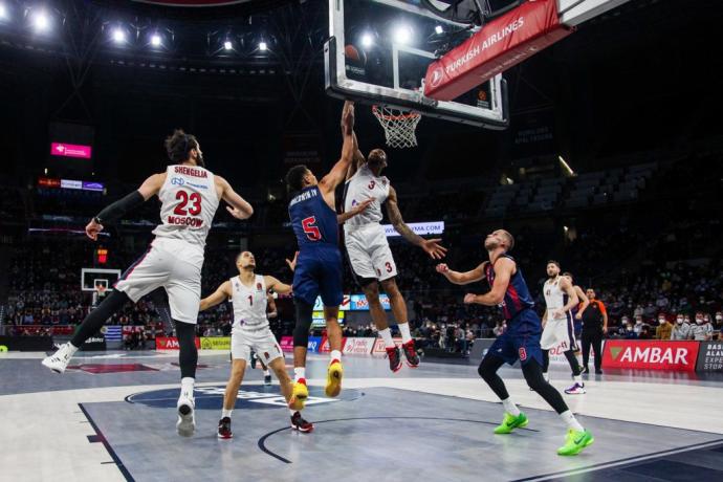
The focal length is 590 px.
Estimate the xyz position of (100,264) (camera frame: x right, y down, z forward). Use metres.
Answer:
(-15.25, 1.38, 34.50)

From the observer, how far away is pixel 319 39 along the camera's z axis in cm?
3200

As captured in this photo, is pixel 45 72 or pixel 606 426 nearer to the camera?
pixel 606 426

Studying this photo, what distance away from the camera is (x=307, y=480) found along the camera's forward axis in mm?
4312

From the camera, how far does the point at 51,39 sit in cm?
3056

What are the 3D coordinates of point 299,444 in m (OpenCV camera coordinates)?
(-0.59, 1.93, 5.59)

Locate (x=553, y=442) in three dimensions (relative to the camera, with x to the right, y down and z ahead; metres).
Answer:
(1.87, 1.96, 5.76)

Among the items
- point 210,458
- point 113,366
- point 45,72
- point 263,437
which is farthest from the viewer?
point 45,72

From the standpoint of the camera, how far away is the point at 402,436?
6.02 meters

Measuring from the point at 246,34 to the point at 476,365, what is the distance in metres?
23.6

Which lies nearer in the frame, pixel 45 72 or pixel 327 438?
pixel 327 438

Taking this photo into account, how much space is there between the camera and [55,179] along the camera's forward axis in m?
34.4

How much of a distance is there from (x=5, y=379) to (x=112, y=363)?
573 centimetres

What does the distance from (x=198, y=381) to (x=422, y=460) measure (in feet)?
27.3

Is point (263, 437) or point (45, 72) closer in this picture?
point (263, 437)

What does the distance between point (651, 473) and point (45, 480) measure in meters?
4.53

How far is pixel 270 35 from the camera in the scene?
108 feet

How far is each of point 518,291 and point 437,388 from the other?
17.8 feet

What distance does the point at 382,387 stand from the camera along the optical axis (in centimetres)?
1105

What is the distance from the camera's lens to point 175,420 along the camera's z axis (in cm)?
704

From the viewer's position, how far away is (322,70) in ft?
118

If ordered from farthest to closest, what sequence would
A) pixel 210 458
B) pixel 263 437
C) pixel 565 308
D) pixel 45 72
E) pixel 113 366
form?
pixel 45 72 → pixel 113 366 → pixel 565 308 → pixel 263 437 → pixel 210 458

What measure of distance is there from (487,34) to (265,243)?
108 ft
